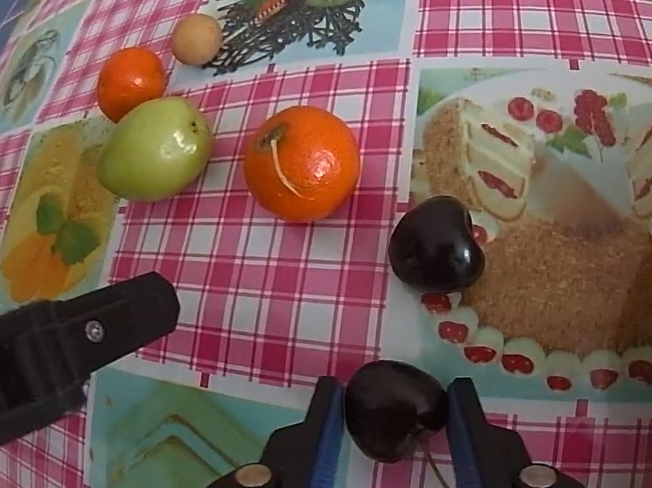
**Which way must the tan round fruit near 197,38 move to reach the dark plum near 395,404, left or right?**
right

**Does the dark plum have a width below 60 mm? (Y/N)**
Y

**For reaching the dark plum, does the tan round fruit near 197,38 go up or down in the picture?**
down

